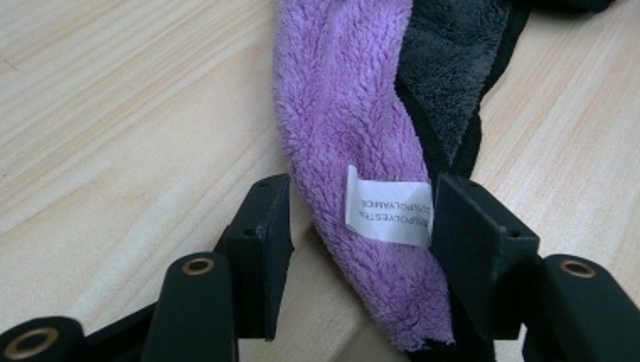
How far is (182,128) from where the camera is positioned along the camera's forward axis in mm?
135

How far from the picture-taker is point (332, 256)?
0.324 feet

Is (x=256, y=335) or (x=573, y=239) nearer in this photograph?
(x=256, y=335)

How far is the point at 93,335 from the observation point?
62 millimetres

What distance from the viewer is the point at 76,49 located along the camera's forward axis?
149 millimetres

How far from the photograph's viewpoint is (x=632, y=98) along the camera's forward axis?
0.149m

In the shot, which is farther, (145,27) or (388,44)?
(145,27)

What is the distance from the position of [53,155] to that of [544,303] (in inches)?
5.93

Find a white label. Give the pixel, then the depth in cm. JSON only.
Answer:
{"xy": [388, 206], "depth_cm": 9.9}

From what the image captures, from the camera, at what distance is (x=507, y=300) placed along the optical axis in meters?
0.070

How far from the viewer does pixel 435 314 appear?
8.8cm

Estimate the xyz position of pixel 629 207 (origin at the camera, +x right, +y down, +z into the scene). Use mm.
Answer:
(112, 10, 127)

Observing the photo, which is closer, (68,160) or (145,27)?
(68,160)

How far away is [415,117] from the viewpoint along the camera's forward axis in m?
0.122

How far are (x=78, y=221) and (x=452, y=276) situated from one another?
114mm

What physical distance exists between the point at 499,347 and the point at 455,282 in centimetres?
2.6

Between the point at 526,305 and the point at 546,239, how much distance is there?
0.211ft

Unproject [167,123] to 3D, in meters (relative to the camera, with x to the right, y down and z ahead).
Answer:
(-0.056, -0.021, 0.136)
